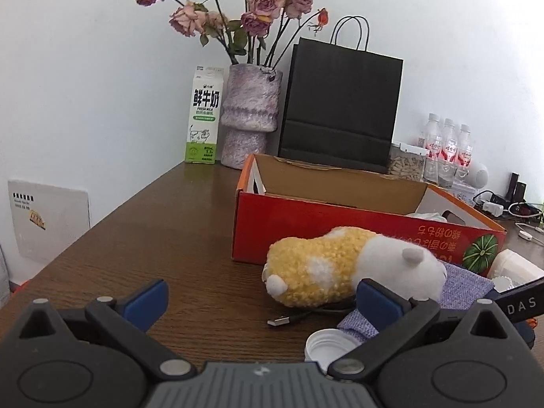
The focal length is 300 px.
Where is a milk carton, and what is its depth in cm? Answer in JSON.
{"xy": [209, 79], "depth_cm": 63.2}
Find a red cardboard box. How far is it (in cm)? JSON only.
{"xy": [277, 204], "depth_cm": 26.5}
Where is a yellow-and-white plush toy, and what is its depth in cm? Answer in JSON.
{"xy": [321, 271], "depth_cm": 20.5}
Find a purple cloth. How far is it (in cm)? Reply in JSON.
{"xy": [464, 286], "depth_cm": 19.8}
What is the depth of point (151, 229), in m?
0.330
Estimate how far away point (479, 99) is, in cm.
68.5
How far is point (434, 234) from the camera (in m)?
0.271
